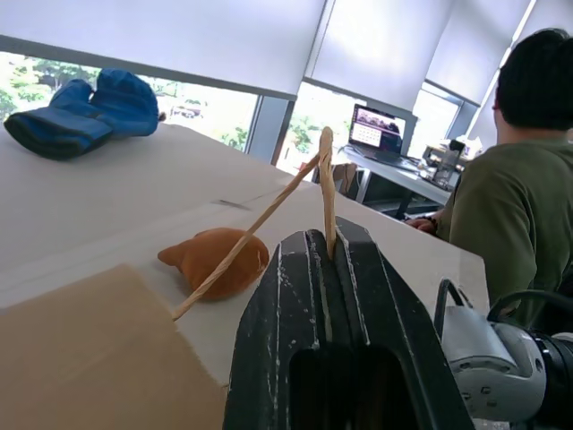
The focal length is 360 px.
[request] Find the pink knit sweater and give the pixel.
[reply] no pink knit sweater in this image
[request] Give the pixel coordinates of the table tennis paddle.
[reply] not in this picture
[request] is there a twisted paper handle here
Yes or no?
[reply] yes
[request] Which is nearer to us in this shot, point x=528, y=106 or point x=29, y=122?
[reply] point x=29, y=122
